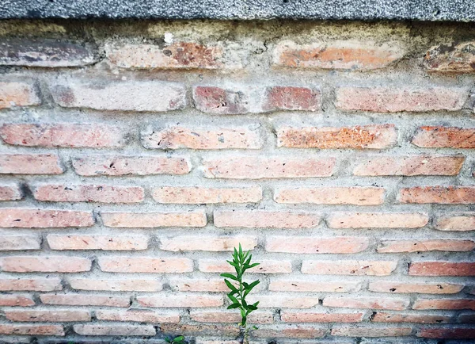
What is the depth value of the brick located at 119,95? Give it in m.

0.65

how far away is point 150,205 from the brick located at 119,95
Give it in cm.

21

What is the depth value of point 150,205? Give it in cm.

75

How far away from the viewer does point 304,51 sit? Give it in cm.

63

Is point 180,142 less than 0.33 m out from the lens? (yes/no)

No

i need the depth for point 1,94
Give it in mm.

656

